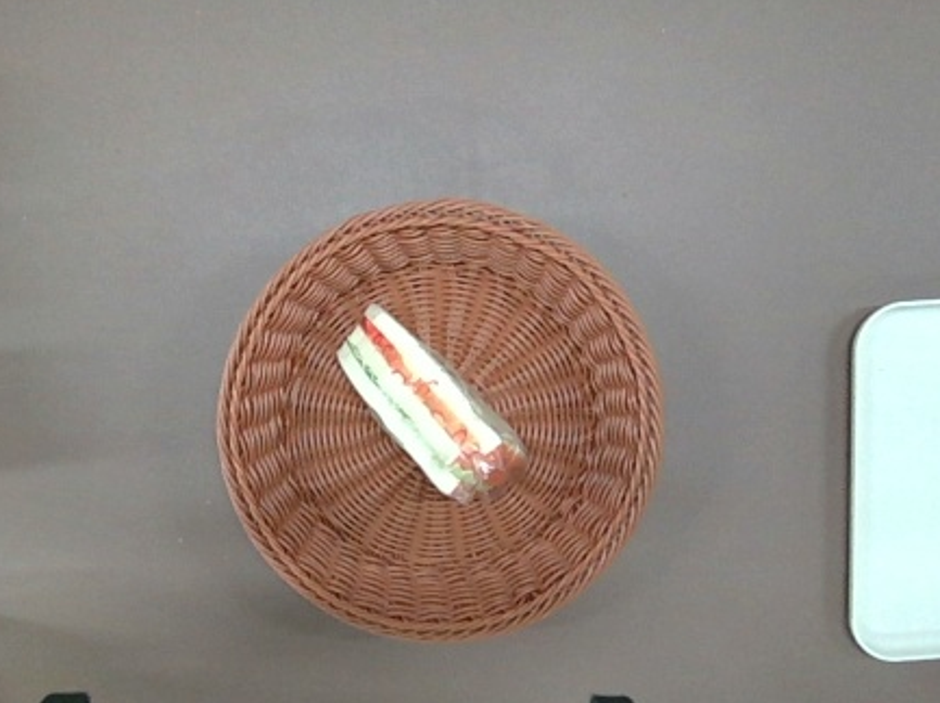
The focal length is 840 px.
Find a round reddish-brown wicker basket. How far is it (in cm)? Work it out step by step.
Location: (502, 296)
Edge pixels: (284, 577), (599, 262)
Span in the image = √((599 − 284)² + (577 − 262)²) = 445 px
Actual span ≈ 29.4 cm
Distance from the camera = focal length × actual span ÷ span in the image = 840 × 29.4 ÷ 445 = 55.5 cm
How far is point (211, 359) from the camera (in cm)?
60.7
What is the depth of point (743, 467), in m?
0.61
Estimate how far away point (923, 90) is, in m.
0.58
